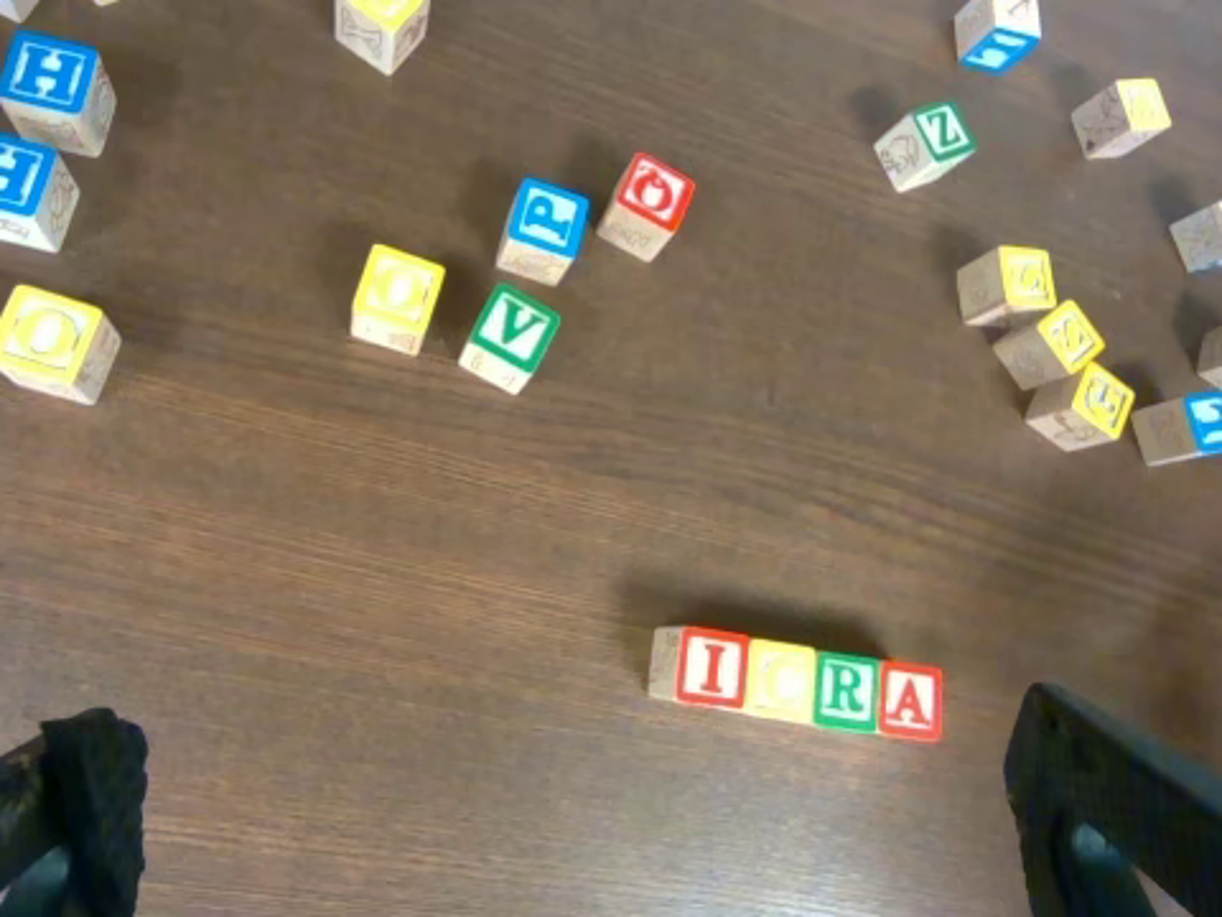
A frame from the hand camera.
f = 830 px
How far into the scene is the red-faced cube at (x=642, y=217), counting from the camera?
36.3 cm.
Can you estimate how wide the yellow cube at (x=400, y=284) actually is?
3.0 cm.
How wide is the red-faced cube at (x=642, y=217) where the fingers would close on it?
3.1 cm.
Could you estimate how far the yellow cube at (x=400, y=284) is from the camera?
32.9 cm.
